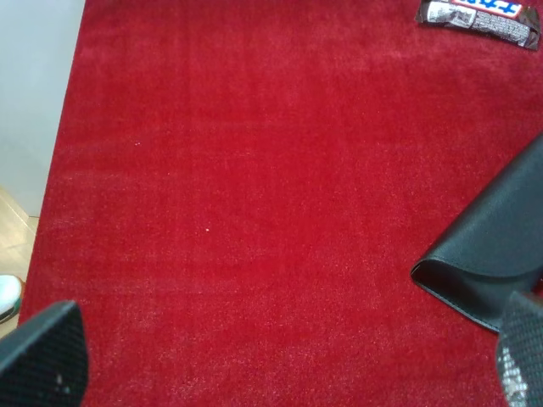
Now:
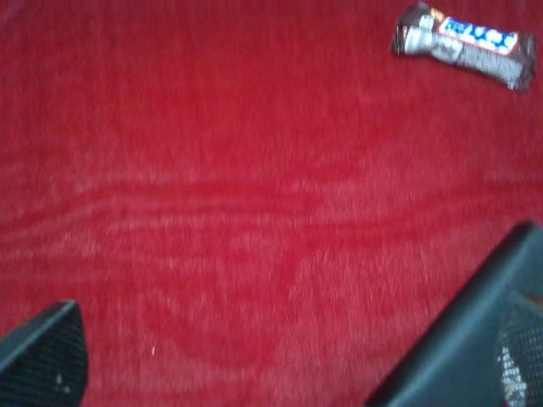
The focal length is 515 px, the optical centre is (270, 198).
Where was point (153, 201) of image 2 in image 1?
[213, 123]
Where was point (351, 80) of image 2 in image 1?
[384, 43]
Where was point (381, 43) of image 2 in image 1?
[408, 20]
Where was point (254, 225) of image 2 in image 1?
[301, 140]
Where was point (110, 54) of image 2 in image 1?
[184, 27]
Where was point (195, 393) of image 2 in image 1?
[245, 265]
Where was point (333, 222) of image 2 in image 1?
[371, 139]
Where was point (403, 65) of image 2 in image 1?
[428, 33]
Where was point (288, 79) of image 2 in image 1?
[330, 43]
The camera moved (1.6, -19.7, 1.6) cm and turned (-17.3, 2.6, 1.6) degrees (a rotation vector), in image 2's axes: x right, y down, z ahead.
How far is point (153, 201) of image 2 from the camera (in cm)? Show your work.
Match in image 1: (213, 123)
Lens distortion: small
With the camera's turn undone = (213, 123) rotated by (17.3, -2.6, -1.6) degrees = (178, -47)
Shift in y = -47 − 201 = -248 px
Pixels from centre = -47 − 198 = -245 px
Depth = (focal length × move down − pixels from centre × move ahead) ÷ shift = (515 × (-19.7) − (-245) × 1.6) ÷ (-248) = (-10145.5 − (-392)) ÷ (-248) = -9753.5 ÷ (-248) = 39.3 cm
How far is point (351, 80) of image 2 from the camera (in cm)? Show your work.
Match in image 1: (384, 43)
Lens distortion: small
With the camera's turn undone = (384, 43) rotated by (17.3, -2.6, -1.6) degrees = (368, -151)
Shift in y = -151 − 80 = -231 px
Pixels from centre = -151 − 198 = -349 px
Depth = (focal length × move down − pixels from centre × move ahead) ÷ shift = (515 × (-19.7) − (-349) × 1.6) ÷ (-231) = (-10145.5 − (-558.4)) ÷ (-231) = -9587.1 ÷ (-231) = 41.5 cm
